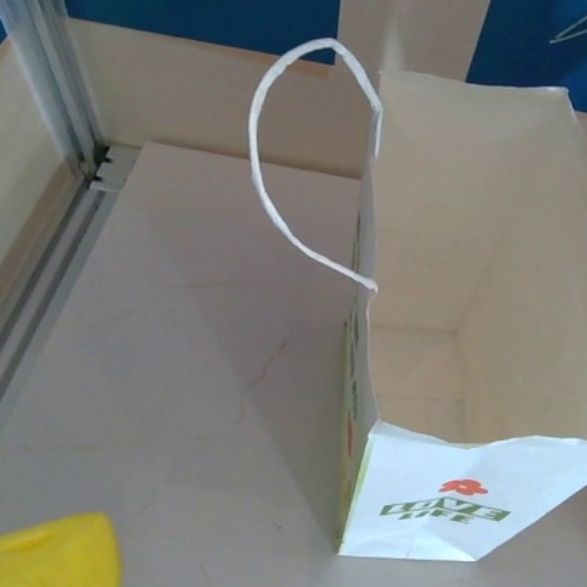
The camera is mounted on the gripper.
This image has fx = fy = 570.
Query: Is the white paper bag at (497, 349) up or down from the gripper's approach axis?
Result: down
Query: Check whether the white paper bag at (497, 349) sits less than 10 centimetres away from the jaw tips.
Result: no
